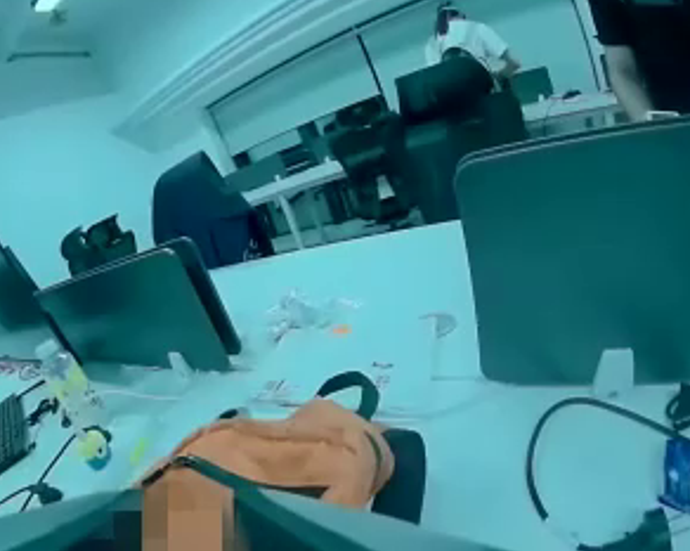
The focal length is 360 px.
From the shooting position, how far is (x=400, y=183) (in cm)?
260.4

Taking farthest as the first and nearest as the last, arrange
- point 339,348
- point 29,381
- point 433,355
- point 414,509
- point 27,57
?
point 27,57
point 29,381
point 339,348
point 433,355
point 414,509

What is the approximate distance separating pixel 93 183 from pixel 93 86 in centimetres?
121.2

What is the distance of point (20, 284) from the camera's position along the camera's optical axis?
0.46m

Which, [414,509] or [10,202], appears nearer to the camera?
[414,509]

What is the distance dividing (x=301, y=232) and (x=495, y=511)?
3682 millimetres

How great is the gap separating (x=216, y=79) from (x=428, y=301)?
3.24 m

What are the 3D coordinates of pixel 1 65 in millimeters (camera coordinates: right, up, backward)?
(-2906, 2179, -2062)

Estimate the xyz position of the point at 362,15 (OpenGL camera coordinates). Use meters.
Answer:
(0.302, 2.126, -2.821)

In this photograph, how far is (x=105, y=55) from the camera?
2.93 meters

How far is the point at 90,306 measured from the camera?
630mm

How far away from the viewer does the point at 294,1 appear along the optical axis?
238.3 cm

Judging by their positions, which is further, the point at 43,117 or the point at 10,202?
the point at 43,117

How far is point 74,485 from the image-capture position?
363mm

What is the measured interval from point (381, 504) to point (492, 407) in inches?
6.76

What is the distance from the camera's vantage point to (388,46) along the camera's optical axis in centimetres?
300.9

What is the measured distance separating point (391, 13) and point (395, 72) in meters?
0.49

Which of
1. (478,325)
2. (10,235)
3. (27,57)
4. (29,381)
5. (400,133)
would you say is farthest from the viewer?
(27,57)

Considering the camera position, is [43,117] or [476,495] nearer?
[476,495]

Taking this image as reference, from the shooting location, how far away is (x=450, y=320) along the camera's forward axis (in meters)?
0.58

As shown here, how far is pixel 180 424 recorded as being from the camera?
48.1cm

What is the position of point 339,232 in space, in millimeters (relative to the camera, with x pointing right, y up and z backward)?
(-51, 427, -3754)

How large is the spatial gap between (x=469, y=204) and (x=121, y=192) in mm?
3514
